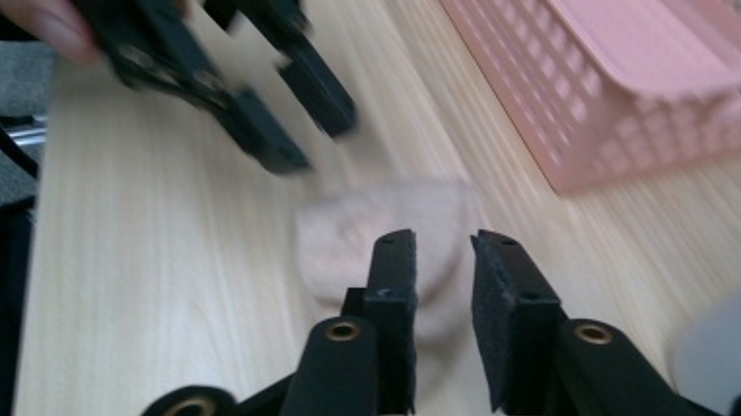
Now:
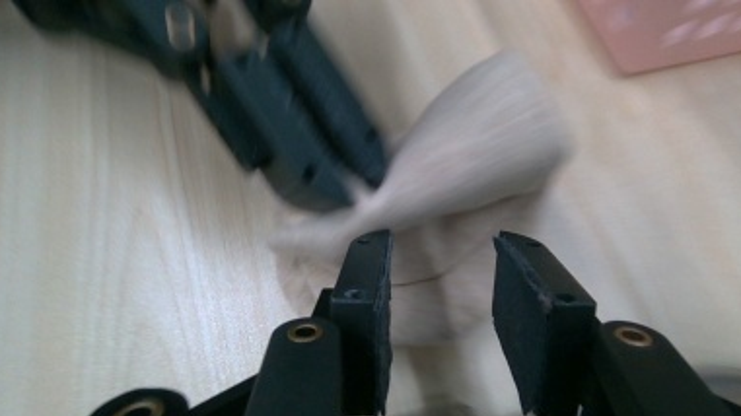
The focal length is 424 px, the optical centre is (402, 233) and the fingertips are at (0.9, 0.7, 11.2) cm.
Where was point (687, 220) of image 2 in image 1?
[609, 306]
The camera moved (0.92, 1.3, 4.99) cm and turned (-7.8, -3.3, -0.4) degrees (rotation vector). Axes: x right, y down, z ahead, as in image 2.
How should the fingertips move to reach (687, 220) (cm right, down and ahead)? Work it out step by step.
In image 1: (609, 306)
Lens distortion: small
With the camera's turn undone = (609, 306) rotated by (7.8, 3.3, 0.4) degrees = (637, 250)
Parallax in x = 637 - 687 = -50 px
Pixels from centre = 637 - 402 = 235 px
Depth = (focal length * move right - pixels from centre * move ahead) / parallax = (424 * 0.92 - 235 * 4.99) / (-50) = (390.08 - 1172.65) / (-50) = -782.57 / (-50) = 15.7 cm
Right of the camera = (x - centre x) * depth / focal length = (687 - 402) * 15.7 / 424 = 10.6 cm
Down from the camera = (y - centre y) * depth / focal length = (220 - 233) * 15.7 / 424 = -0.5 cm
Offset = (right, down, depth) - fingertips = (10.6, -0.5, 15.7) - (0.9, 0.7, 11.2) = (9.7, -1.2, 4.5) cm
Between the fingers? no
